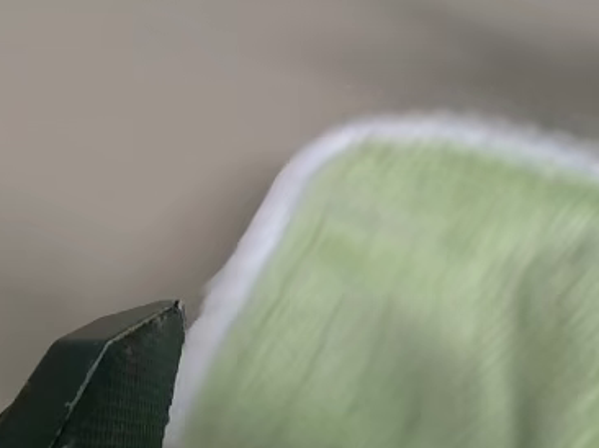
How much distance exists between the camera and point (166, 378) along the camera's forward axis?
96 millimetres

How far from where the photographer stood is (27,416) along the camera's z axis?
0.065m

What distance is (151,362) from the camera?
0.089 metres

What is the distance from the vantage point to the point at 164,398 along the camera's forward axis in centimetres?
9.5

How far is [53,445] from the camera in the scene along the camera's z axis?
61 mm
